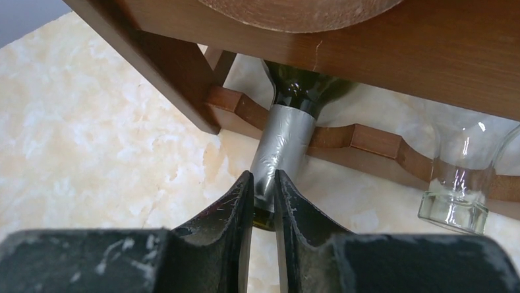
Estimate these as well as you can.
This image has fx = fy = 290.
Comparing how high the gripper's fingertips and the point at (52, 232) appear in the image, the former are higher.
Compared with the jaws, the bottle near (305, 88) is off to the right.
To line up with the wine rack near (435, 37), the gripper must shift right.
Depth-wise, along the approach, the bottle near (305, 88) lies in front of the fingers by 3.2 centimetres.
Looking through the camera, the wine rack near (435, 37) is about 6.3 centimetres away.
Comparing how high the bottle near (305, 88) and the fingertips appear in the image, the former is higher.
